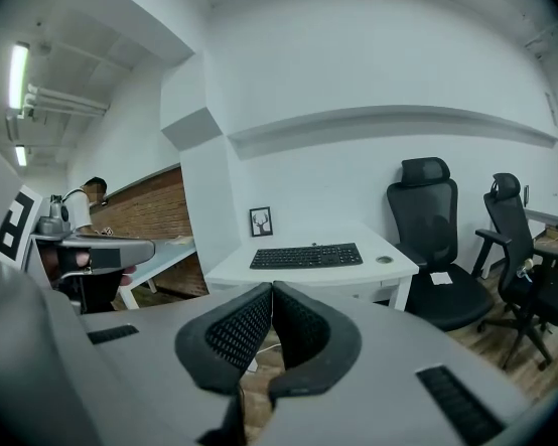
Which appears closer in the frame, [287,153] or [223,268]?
[223,268]

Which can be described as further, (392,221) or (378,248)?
(392,221)

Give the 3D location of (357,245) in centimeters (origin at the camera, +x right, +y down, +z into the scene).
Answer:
(36.9, 11.0, 68.2)

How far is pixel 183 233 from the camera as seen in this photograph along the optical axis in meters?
1.29

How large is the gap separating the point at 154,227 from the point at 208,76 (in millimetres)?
1519

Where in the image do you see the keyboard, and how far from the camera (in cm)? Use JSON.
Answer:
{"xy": [305, 254], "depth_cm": 63.6}

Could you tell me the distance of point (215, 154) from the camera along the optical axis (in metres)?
0.88

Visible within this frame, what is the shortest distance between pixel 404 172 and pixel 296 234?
2.624ft

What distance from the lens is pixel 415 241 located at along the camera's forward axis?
783 mm

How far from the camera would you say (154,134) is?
1.01 metres

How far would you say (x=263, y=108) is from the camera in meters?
0.78

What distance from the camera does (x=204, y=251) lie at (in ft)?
3.47

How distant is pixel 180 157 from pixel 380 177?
141.8 cm

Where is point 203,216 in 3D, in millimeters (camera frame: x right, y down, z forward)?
(-521, -35, 992)

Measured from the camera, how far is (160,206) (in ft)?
4.25

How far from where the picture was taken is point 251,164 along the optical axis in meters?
1.03

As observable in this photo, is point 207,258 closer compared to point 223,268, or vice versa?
point 223,268

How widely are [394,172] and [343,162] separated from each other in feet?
1.20
